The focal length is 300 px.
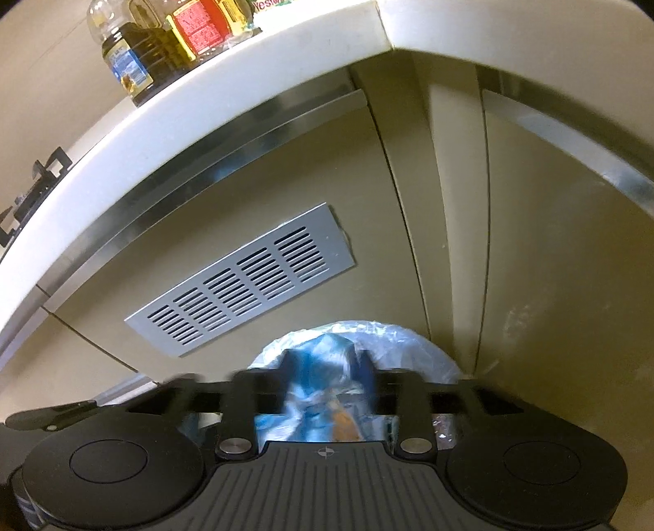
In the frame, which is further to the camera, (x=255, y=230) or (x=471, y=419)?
(x=255, y=230)

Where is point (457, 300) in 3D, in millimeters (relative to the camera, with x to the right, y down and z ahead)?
(174, 45, 385)

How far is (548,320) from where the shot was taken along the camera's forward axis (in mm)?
176

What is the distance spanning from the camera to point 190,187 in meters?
0.203

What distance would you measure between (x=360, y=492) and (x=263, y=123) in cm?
20.7

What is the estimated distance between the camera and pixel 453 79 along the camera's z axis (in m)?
0.158

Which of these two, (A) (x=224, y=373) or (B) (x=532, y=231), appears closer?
(B) (x=532, y=231)

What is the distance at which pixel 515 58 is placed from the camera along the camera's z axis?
0.258ft

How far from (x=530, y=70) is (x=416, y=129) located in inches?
6.12

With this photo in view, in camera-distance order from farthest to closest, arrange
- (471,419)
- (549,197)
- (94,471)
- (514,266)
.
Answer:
(514,266)
(549,197)
(471,419)
(94,471)

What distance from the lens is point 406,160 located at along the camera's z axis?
0.243 meters

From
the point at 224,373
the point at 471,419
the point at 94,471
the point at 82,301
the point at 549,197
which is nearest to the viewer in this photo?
the point at 94,471

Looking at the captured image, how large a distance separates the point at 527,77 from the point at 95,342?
40.5 centimetres

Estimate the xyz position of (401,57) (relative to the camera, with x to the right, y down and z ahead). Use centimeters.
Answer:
(5.4, -15.3, 18.3)

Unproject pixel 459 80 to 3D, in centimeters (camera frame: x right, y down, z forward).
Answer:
(8.1, -11.5, 15.3)

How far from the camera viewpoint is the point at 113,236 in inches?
7.99

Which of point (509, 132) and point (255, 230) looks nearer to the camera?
point (509, 132)

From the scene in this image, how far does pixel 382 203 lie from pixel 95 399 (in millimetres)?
455

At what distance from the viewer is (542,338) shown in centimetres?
19.3

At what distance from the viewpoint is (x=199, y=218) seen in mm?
222

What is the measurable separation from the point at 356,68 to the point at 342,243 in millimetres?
153

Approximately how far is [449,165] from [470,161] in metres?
0.039

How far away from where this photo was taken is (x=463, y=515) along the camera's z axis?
3.5 centimetres
